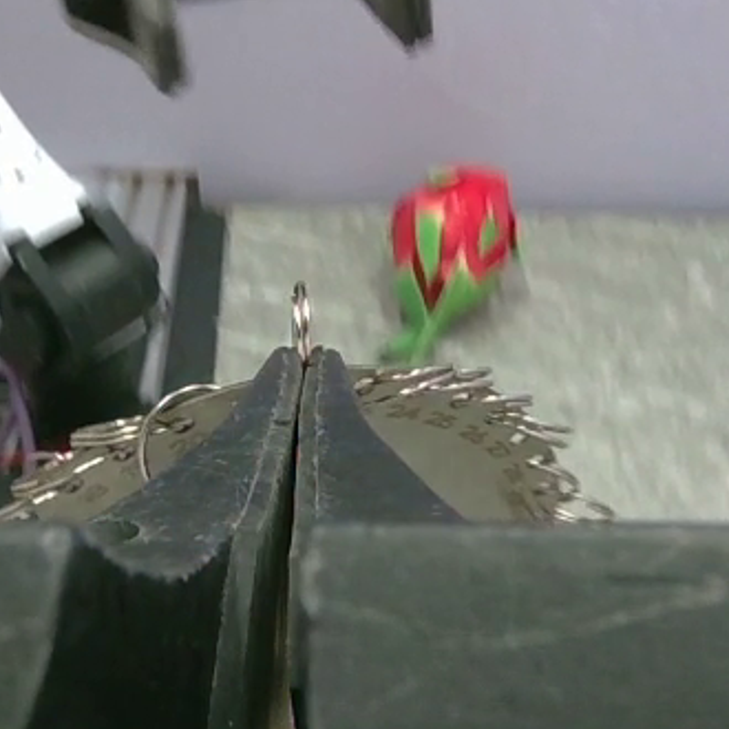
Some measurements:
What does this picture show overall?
Dark gripper jaws are closed around a small metal ring above a disc edged with rings and printed numbers, with a red and green flower-like object on a pale surface behind.
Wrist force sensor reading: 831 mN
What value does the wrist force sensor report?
831 mN
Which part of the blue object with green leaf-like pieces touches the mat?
The object with green leaf-like pieces is red, not blue.
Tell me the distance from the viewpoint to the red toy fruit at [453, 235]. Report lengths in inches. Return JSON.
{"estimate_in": 25.0}
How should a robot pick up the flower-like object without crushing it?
Close the jaws gently around its green stem and lift slowly, avoiding a hard squeeze on the red part.
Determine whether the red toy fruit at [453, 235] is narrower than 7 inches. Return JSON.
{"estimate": true}
